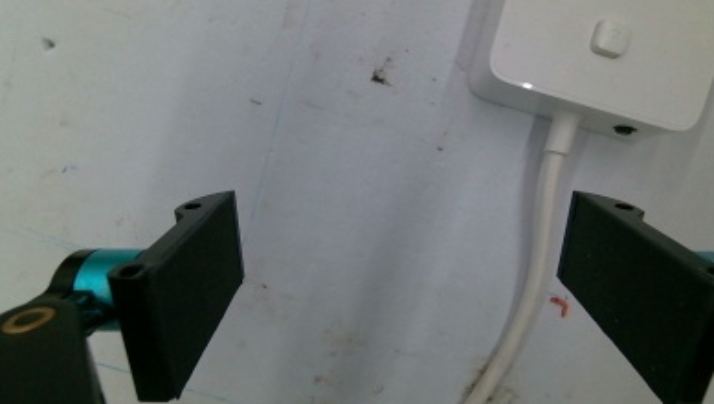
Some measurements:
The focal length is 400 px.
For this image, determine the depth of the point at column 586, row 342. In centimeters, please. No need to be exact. 19 cm
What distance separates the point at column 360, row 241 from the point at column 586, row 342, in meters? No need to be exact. 0.12 m
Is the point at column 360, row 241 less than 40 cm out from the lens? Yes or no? yes
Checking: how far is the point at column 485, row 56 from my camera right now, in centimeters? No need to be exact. 16 cm
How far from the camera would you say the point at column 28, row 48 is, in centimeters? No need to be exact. 19 cm
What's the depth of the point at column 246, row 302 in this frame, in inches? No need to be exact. 8 in
